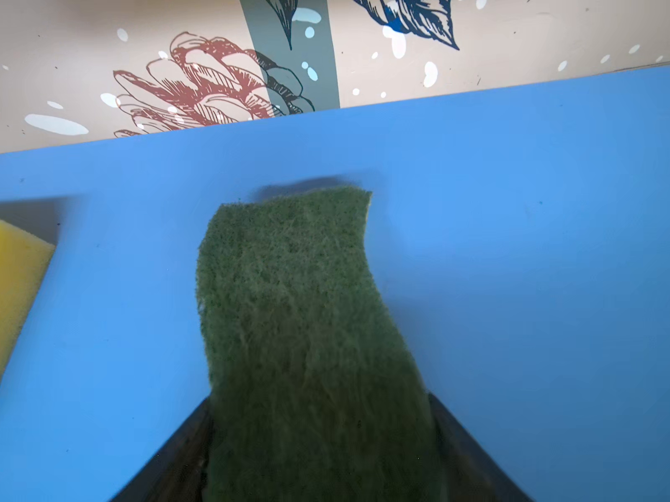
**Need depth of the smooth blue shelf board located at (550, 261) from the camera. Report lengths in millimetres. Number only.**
121

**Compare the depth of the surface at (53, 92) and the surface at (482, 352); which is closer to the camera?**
surface at (482, 352)

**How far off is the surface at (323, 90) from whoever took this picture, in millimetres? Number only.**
354

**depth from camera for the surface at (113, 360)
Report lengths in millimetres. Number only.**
119

